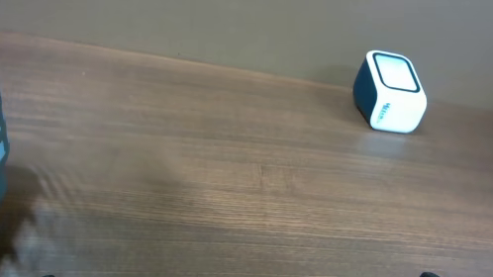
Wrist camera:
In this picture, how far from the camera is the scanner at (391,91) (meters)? Approximately 0.492 meters.
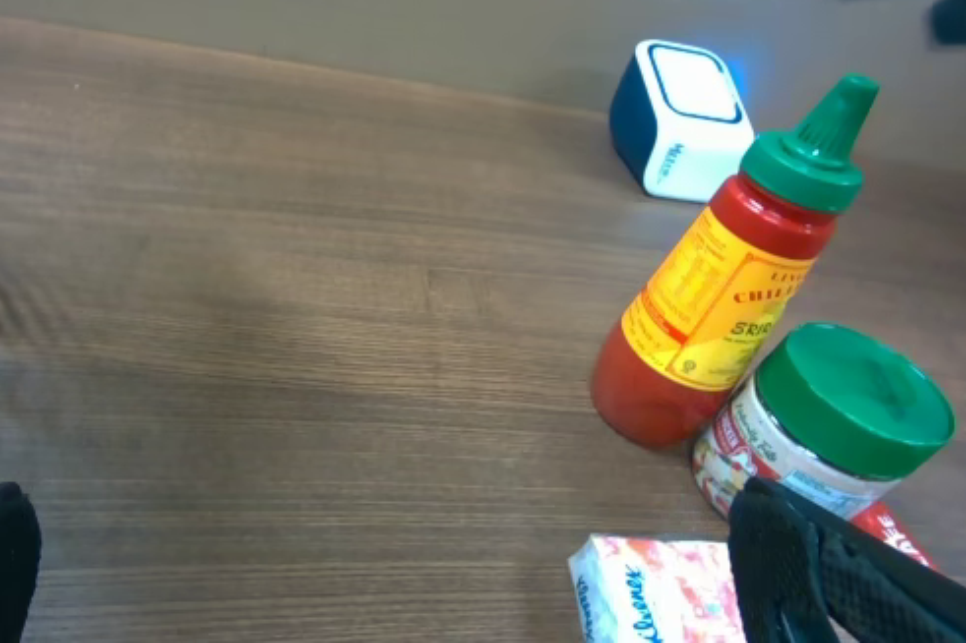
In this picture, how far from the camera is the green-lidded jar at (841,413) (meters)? Approximately 0.239 meters.
